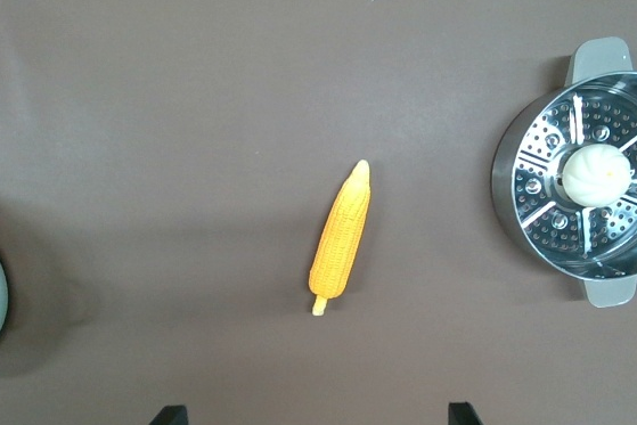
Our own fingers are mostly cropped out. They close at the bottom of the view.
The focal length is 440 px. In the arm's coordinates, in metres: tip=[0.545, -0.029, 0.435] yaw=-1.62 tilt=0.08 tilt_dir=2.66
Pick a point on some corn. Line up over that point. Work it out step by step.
Corn: at (340, 237)
Where the gripper would land: (347, 239)
Gap right in the image ≈ -0.009 m
Gap up in the image ≈ 0.003 m
Image right, in the arm's axes = (cos(yaw), sin(yaw)) = (cos(-1.62), sin(-1.62)) = (-0.049, -0.999)
Image up, in the arm's axes = (-sin(yaw), cos(yaw)) = (0.999, -0.049)
Move = gap right * image right + gap up * image up = -0.009 * (-0.049, -0.999) + 0.003 * (0.999, -0.049) = (0.003, 0.009) m
Goal = tip + move = (0.545, -0.029) + (0.003, 0.009) = (0.548, -0.020) m
Length of the move = sqrt(0.003^2 + 0.009^2) = 0.009 m
Already lined up (within 0.02 m)? 0.009 < 0.02, so yes
